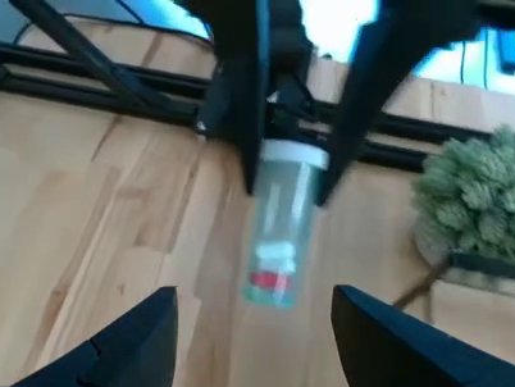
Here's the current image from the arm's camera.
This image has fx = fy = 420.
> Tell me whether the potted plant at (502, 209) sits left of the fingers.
No
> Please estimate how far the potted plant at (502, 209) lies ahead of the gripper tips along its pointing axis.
23.2 centimeters
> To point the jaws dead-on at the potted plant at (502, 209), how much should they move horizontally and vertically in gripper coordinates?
Right 22.3 centimeters, down 4.8 centimeters
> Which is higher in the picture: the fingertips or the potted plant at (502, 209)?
The potted plant at (502, 209)
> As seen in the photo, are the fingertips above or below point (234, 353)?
Above
